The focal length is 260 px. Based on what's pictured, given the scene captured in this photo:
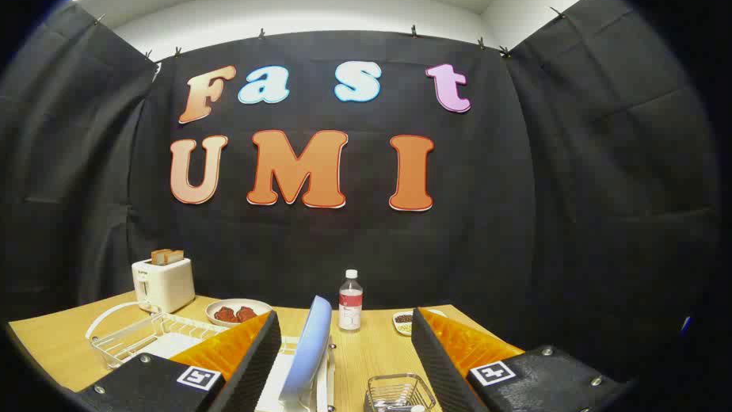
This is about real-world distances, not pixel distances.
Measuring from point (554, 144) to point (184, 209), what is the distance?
1.478 metres

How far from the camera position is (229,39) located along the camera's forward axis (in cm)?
95.3

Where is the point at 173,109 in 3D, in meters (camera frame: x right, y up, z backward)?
(-0.881, 0.525, -0.879)

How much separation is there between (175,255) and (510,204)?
3.826ft

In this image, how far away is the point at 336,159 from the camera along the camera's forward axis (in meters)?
0.877

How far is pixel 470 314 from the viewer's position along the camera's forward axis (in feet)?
2.717

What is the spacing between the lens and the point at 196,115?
88.2cm

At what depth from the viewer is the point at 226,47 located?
0.926 metres

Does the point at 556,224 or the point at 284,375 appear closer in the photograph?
the point at 284,375

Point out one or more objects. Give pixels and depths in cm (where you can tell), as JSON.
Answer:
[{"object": "desk", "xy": [366, 356], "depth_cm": 46.5}, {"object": "basket", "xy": [398, 407]}, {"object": "plate", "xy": [309, 352]}, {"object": "dish rack", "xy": [144, 336], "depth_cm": 34.8}]

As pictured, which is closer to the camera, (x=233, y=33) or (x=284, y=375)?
(x=284, y=375)

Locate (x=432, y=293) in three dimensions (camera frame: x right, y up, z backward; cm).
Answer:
(24.0, -34.8, -84.2)

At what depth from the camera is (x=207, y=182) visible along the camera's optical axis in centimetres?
85.7

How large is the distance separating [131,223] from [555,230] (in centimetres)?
173.6

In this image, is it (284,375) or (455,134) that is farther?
(455,134)

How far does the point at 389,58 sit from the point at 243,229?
0.985m

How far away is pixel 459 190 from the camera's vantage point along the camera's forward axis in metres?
0.882

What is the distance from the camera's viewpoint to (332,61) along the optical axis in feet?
3.030
